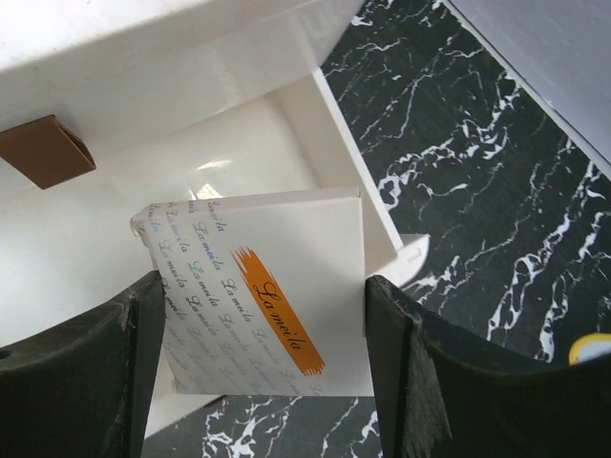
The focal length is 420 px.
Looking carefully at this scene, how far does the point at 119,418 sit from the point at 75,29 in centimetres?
9.5

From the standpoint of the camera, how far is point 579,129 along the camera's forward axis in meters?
0.428

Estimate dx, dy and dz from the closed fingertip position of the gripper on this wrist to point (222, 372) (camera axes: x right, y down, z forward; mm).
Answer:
(-18, 36, 9)

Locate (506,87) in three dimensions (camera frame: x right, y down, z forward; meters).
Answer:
(0.196, -0.139, 0.411)

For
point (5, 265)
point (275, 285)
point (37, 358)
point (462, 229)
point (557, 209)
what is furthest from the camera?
point (557, 209)

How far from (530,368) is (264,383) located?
11.3cm

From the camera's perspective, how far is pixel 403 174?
38.2 centimetres

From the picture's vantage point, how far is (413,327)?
0.098 meters

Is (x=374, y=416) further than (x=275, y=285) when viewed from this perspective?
Yes

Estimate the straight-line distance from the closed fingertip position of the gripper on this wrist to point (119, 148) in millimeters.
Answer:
90

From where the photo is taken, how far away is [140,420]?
0.115m

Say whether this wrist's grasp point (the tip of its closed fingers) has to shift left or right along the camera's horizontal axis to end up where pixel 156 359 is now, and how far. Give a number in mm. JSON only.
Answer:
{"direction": "left", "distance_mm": 34}

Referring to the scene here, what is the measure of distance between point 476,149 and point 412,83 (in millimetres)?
88

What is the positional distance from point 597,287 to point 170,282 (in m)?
0.447

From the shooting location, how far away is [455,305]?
0.388 meters

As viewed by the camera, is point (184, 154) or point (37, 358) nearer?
point (37, 358)

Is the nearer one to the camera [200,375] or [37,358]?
[37,358]

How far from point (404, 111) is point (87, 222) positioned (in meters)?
0.283

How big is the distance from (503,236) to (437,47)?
19.0 centimetres

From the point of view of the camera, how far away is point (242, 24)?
122 mm

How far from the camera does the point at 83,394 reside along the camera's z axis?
82mm

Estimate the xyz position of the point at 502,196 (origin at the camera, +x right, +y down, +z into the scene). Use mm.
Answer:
(190, -32, 405)

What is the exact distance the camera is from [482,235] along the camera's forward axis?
1.305 feet

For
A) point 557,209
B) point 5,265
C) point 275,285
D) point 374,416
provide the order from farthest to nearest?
point 557,209 > point 374,416 > point 5,265 > point 275,285

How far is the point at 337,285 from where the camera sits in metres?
0.137

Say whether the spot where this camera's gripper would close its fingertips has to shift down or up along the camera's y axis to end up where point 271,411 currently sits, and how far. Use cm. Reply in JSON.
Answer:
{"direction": "down", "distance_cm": 13.5}

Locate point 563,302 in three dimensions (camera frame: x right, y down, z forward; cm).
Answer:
(25.6, 7.3, 41.6)
